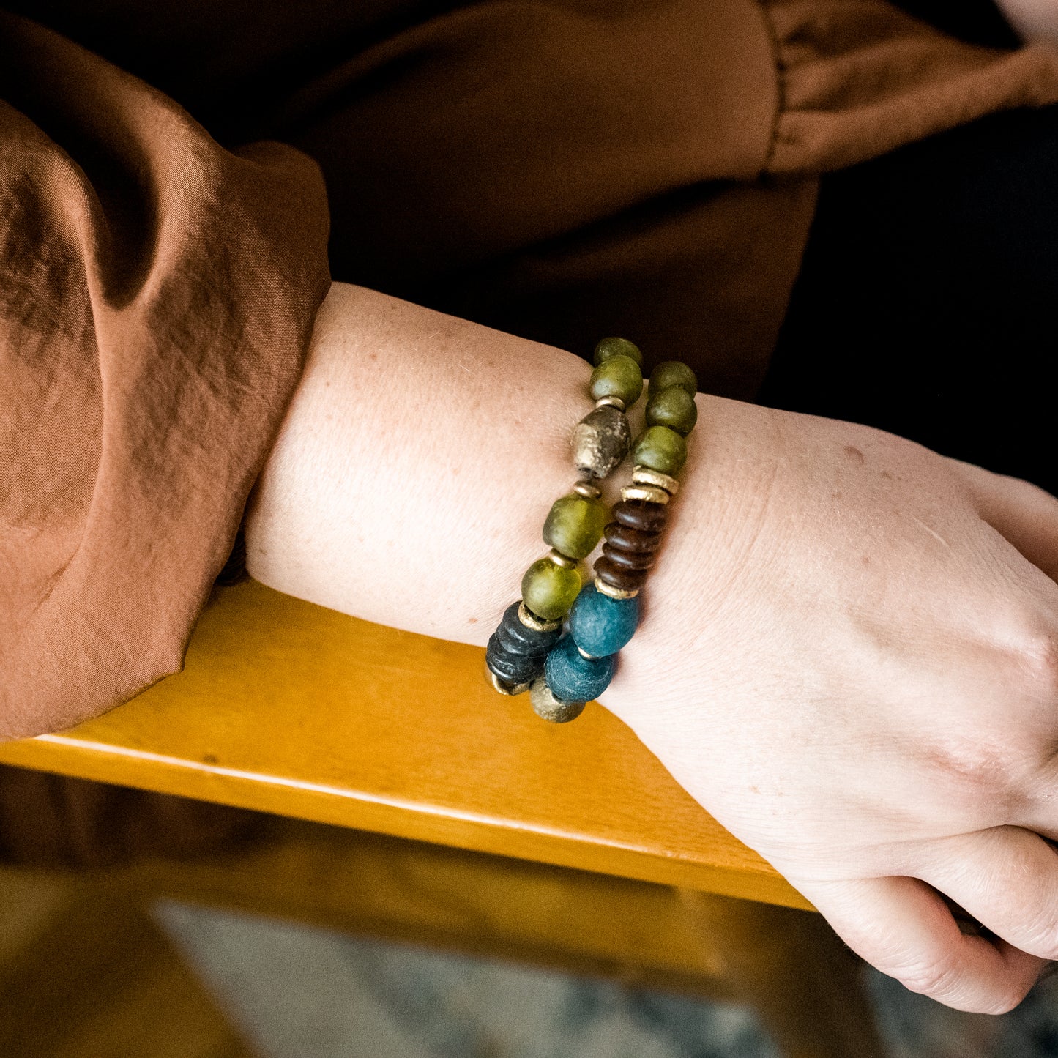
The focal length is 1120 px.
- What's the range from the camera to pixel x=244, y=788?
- Pixel x=244, y=788 sits about 9.5 inches away.
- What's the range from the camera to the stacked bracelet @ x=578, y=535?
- The stacked bracelet @ x=578, y=535 sits about 7.7 inches away.
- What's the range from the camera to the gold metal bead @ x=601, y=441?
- The gold metal bead @ x=601, y=441 sits about 7.8 inches away.
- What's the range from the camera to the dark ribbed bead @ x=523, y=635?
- The dark ribbed bead @ x=523, y=635 sits about 8.2 inches away.
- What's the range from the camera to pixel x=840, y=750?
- Pixel x=840, y=750 sits about 8.3 inches away.
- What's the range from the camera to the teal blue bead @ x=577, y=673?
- The teal blue bead @ x=577, y=673 sits about 8.3 inches away.
